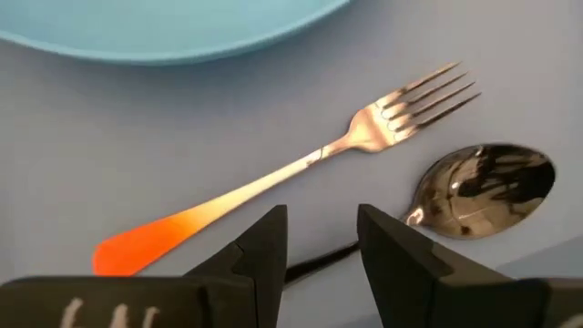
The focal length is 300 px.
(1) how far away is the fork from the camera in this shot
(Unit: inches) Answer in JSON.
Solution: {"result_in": 5}
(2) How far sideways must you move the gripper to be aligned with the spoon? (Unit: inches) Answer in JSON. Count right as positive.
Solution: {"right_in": 3}
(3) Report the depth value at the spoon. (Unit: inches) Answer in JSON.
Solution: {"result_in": 5}
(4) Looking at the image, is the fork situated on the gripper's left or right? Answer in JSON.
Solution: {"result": "left"}
